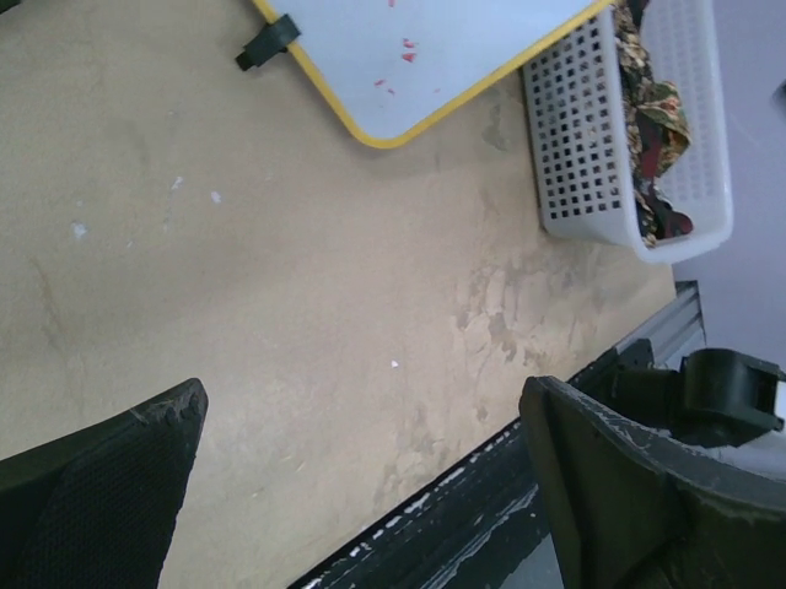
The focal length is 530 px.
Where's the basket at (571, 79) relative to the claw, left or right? right
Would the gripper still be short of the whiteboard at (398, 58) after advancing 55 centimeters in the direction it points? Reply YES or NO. NO
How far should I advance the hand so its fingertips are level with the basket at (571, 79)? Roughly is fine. 35 centimeters
